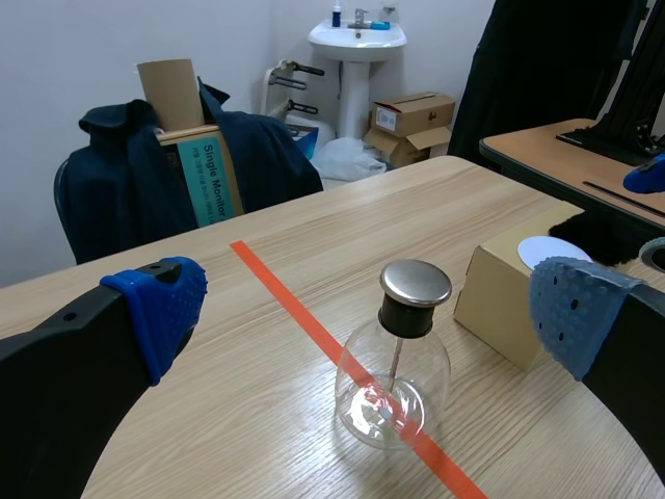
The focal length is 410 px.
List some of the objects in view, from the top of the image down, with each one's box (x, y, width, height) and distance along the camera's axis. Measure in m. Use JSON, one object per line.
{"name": "black computer monitor", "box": [557, 0, 108, 166], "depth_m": 0.903}
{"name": "silver faucet", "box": [348, 8, 23, 21], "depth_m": 2.410}
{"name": "white pedestal sink", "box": [309, 21, 98, 117], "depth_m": 2.226}
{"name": "cardboard tube", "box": [137, 59, 68, 72], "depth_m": 0.588}
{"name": "dark blue jacket", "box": [60, 81, 262, 182], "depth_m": 0.577}
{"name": "brown cardboard box", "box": [372, 91, 83, 46], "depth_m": 2.281}
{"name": "brown wooden desk", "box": [480, 120, 185, 117], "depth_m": 0.858}
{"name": "brown cardboard box", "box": [158, 126, 85, 101], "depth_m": 0.620}
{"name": "brown cardboard box", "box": [365, 127, 86, 40], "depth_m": 2.301}
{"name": "white plastic bag", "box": [312, 138, 75, 44], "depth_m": 2.363}
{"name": "brown wooden desk", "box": [0, 158, 665, 341], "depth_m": 0.361}
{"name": "brown cardboard box", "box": [454, 203, 128, 168], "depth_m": 0.414}
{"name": "orange tape strip", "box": [231, 241, 256, 258], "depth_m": 0.336}
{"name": "clear glass pump bottle", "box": [336, 260, 116, 189], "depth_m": 0.303}

